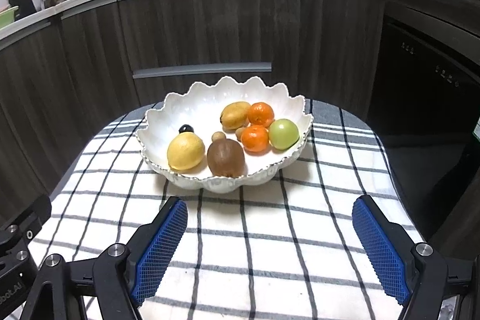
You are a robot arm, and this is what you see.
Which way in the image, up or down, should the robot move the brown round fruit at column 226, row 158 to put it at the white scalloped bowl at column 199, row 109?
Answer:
up
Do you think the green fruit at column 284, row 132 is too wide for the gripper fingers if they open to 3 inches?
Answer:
no
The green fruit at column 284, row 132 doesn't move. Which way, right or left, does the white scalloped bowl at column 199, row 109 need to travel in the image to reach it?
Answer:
right
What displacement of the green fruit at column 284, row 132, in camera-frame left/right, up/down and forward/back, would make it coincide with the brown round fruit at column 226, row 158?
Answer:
left 3.2 inches / down 1.4 inches / back 1.6 inches
